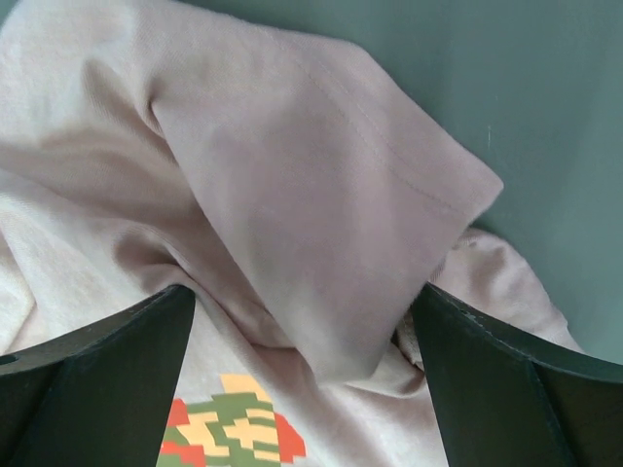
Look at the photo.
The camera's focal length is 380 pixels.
Tell me which of the shirt at [321, 195] and the spot at [340, 425] is more distant from the lens.
spot at [340, 425]
From this vantage point, how far off is the spot at [435, 33], in m? Leave out the unit.
0.130
0.3 m: is the spot at [263, 168] farther than that from the camera? (Y/N)
N.
What's the camera depth reading for the spot at [450, 85], in m? Leave out the unit.
0.135
For this image, determine the depth of the spot at [93, 228]. Answer in m. Leave out the unit.
0.130
From the camera's point of view, is the spot at [73, 30] more than 0.08 m away? (Y/N)
Y.
Can you tell how far the spot at [575, 176] is from the camera, in m? Leave out the unit.
0.143
